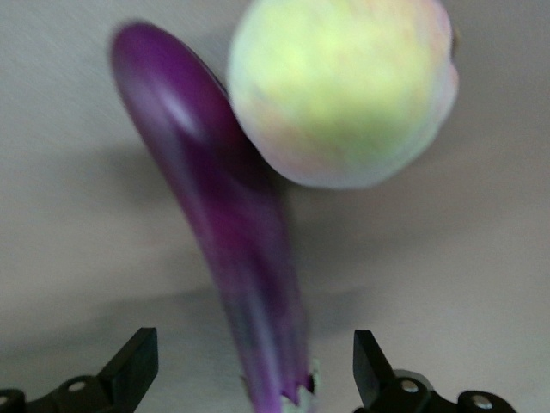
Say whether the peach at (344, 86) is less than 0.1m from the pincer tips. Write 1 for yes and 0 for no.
0
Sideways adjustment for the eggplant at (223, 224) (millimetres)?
left: 11mm
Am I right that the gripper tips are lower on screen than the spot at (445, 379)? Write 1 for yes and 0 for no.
0
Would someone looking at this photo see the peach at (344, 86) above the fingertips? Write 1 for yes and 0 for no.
1
